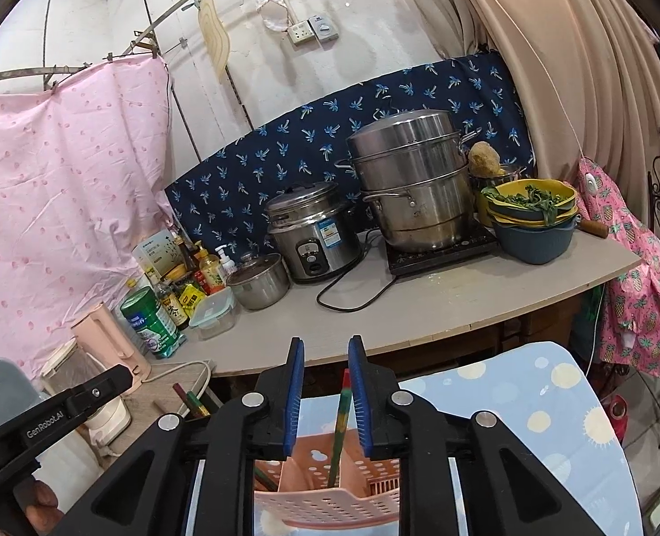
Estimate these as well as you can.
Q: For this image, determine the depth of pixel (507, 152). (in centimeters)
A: Close to 71.0 cm.
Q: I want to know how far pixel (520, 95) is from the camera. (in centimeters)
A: Looks like 60.1 cm.
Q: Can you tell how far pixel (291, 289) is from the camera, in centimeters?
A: About 84.4 cm from the camera.
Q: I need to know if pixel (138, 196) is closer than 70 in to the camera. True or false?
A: True
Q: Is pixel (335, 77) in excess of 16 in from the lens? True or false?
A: True
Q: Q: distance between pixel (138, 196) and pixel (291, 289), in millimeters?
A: Roughly 721 mm in a straight line.
